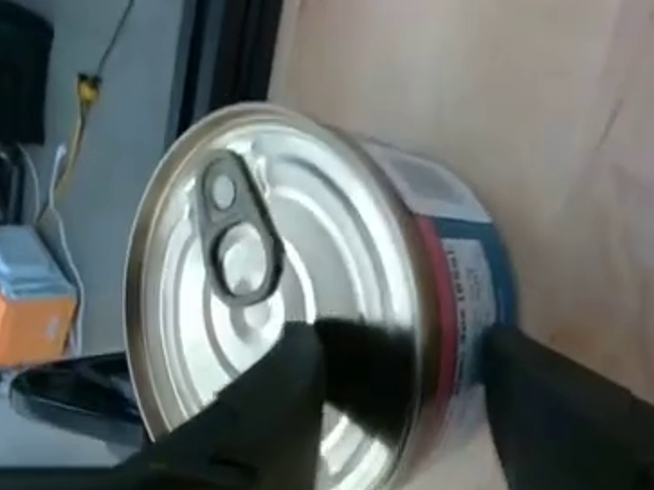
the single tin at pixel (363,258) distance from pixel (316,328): 1.6 cm.
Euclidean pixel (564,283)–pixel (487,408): 2.7 cm.
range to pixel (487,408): 10.0 cm.
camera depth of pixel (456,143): 11.8 cm.
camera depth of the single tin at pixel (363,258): 9.5 cm.
